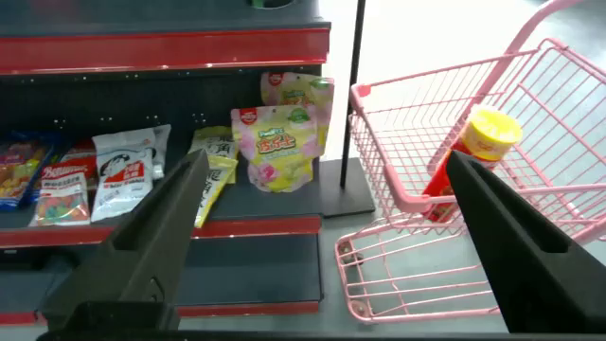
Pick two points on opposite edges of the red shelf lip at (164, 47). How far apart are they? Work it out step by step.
Actual span: about 4.0 cm
Opposite edges: (164, 33), (165, 69)
Span in the image = sqrt((165 - 164)^2 + (69 - 33)^2) = 36 px
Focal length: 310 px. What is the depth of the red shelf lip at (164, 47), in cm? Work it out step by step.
Depth = focal length * actual span / span in the image = 310 * 4.0 / 36 = 34.4 cm
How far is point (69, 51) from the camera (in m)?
0.364
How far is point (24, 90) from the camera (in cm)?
74.5
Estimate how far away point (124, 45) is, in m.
0.362
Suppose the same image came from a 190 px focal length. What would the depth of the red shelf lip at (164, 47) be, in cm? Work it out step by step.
Depth = focal length * actual span / span in the image = 190 * 4.0 / 36 = 21.1 cm
